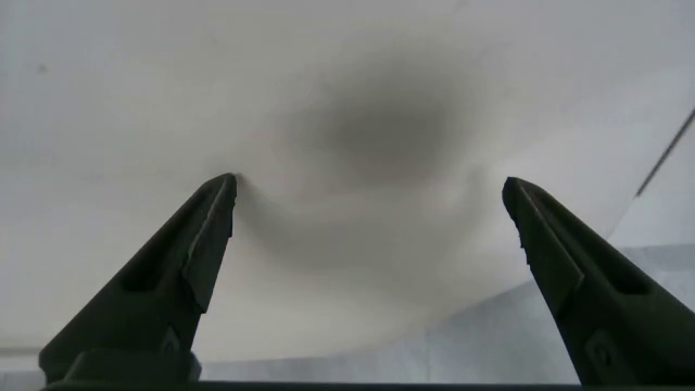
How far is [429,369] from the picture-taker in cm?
65.6

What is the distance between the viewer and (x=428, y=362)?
0.66 metres

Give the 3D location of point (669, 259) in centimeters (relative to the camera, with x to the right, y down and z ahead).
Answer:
(51.2, 10.2, 55.5)

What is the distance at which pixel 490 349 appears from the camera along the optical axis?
0.62 m

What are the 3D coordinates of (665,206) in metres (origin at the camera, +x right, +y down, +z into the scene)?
(0.313, 0.012, 0.344)

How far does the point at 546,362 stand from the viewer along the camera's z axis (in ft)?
1.89

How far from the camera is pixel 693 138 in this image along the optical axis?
0.23 metres

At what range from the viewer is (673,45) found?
0.527 feet

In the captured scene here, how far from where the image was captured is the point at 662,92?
0.611 feet

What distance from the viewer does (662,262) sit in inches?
21.94

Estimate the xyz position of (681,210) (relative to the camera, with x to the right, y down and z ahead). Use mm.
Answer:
(334, 16, 350)

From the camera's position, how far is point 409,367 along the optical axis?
0.67 m
